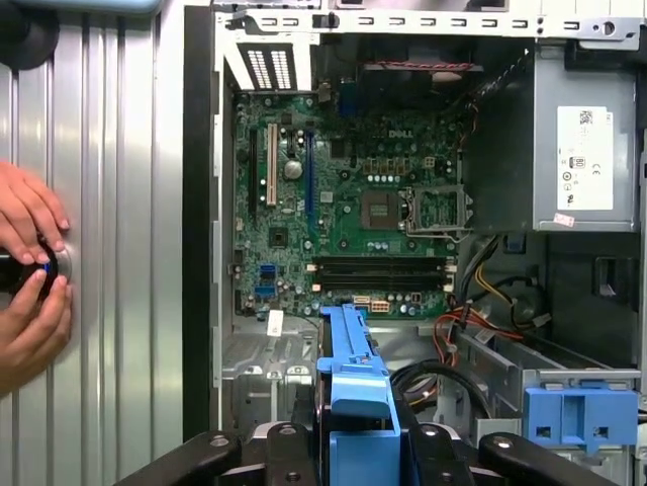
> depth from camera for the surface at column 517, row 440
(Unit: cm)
That's 10.5 centimetres.
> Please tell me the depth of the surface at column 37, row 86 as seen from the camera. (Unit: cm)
Around 44.6 centimetres.
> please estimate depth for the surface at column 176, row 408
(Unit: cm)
Estimated at 45.9 centimetres.
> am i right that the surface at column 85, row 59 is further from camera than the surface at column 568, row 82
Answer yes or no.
Yes
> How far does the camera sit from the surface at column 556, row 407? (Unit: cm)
It's 29.0 centimetres away.
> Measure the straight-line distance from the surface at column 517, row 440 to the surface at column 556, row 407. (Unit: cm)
Around 23.0 centimetres, point to point.
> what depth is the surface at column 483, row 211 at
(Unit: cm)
The camera is 38.8 centimetres from the surface at column 483, row 211.
